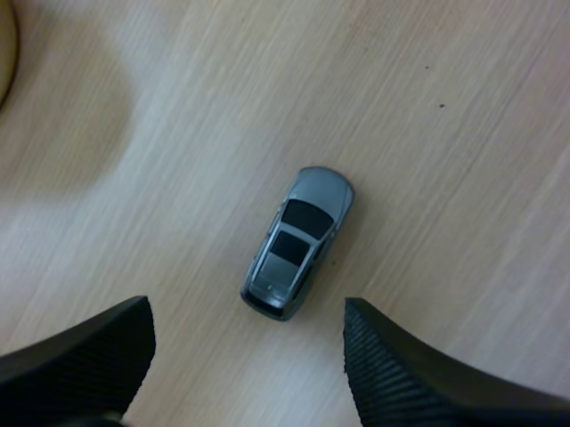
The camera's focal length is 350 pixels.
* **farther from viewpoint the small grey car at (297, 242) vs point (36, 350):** The small grey car at (297, 242).
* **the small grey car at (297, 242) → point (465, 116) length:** 88 millimeters.
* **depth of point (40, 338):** 188 millimeters.
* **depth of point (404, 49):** 150 millimeters.
